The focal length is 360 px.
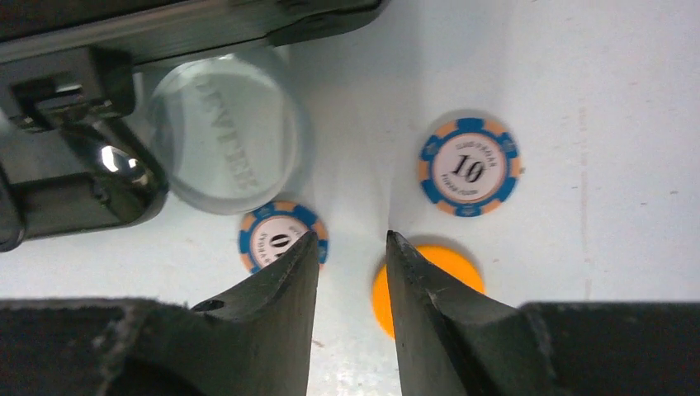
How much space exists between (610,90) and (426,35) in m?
0.073

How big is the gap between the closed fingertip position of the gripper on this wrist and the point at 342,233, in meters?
0.006

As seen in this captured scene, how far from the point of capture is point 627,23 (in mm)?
128

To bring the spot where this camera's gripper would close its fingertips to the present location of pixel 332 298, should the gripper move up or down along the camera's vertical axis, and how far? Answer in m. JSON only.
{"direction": "down", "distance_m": 0.027}

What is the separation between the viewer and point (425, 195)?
0.146m

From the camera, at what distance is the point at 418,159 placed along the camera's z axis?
0.144 m

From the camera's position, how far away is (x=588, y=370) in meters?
0.031

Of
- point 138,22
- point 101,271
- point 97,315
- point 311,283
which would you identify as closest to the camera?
point 97,315

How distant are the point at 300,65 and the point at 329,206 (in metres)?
0.058

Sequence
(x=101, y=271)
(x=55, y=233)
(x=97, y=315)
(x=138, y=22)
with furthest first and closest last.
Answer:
(x=101, y=271)
(x=55, y=233)
(x=138, y=22)
(x=97, y=315)

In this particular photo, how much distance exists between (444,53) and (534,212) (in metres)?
0.073

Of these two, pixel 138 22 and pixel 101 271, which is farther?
pixel 101 271

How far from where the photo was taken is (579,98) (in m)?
0.134

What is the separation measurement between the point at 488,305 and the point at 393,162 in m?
0.081

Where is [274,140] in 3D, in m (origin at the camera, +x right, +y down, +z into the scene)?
(-0.032, -0.024, 0.147)

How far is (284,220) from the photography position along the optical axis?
6.03 inches

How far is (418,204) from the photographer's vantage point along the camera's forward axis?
148 millimetres

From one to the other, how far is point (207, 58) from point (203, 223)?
0.070 meters

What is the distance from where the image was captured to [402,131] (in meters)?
0.142

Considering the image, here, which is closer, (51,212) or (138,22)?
(138,22)

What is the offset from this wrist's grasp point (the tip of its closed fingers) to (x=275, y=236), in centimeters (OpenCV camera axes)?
(-3.3, -0.1, 0.6)

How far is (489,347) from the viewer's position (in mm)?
47

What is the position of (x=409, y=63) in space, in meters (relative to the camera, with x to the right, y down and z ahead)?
(0.022, -0.053, 0.137)

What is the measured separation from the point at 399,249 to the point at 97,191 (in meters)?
0.115

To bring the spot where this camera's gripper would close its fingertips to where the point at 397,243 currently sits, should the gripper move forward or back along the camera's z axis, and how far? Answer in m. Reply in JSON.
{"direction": "back", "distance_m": 0.023}

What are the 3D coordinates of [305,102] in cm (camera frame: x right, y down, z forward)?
(-1.9, -3.9, 14.3)

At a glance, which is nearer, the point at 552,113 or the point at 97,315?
the point at 97,315
